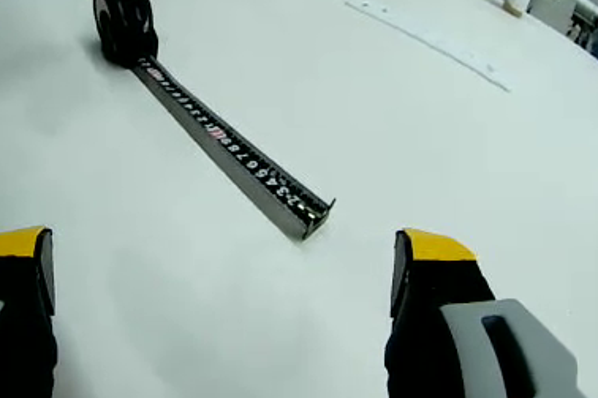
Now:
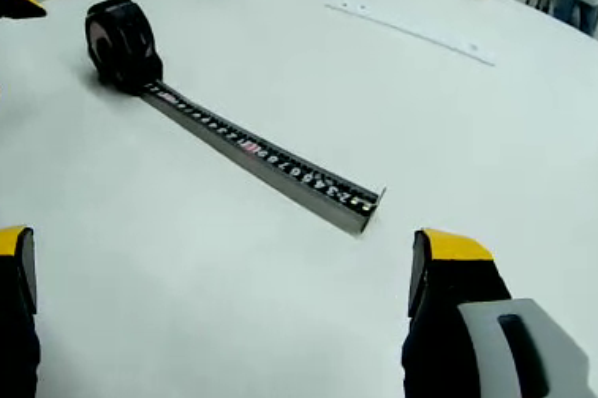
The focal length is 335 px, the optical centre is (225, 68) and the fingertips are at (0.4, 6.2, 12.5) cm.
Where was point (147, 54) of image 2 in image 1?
[145, 30]
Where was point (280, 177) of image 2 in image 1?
[238, 168]
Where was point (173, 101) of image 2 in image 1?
[159, 78]
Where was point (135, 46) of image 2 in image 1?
[131, 21]
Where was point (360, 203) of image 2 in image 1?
[306, 210]
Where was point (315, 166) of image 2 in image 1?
[273, 162]
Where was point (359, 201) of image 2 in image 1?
[307, 207]
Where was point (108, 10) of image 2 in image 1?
out of view
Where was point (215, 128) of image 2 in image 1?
[190, 110]
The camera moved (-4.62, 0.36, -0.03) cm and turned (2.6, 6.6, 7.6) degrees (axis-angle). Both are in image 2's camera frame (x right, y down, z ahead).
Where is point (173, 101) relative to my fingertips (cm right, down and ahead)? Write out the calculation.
Same point in image 1: (159, 78)
Lens distortion: small
Without the rotation = (159, 78) rotated by (-2.6, -6.6, -7.6) degrees = (121, 105)
Disparity in x = 121 - 173 = -52 px
Pixels from centre = 121 - 225 = -104 px
Depth = (focal length * move right - pixels from centre * move ahead) / disparity = (335 * (-4.62) - (-104) * (-0.03)) / (-52) = (-1547.7 - 3.12) / (-52) = -1550.82 / (-52) = 29.8 cm
Right of the camera = (x - centre x) * depth / focal length = (173 - 225) * 29.8 / 335 = -4.6 cm
Down from the camera = (y - centre y) * depth / focal length = (101 - 68) * 29.8 / 335 = 2.9 cm
From the fingertips = (right, down, depth) - fingertips = (-4.6, 2.9, 29.8) - (0.4, 6.2, 12.5) = (-5.0, -3.3, 17.3) cm
Would closing now pinch that exact spot? no
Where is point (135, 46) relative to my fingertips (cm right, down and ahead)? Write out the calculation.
Same point in image 1: (131, 21)
Lens distortion: small
Without the rotation = (131, 21) rotated by (-2.6, -6.6, -7.6) degrees = (84, 51)
Disparity in x = 84 - 135 = -51 px
Pixels from centre = 84 - 225 = -141 px
Depth = (focal length * move right - pixels from centre * move ahead) / disparity = (335 * (-4.62) - (-141) * (-0.03)) / (-51) = (-1547.7 - 4.23) / (-51) = -1551.93 / (-51) = 30.4 cm
Right of the camera: about -8.4 cm
Down from the camera: about -2.1 cm
From the fingertips = (right, down, depth) - fingertips = (-8.4, -2.1, 30.4) - (0.4, 6.2, 12.5) = (-8.8, -8.3, 17.9) cm
Would closing now pinch that exact spot? no
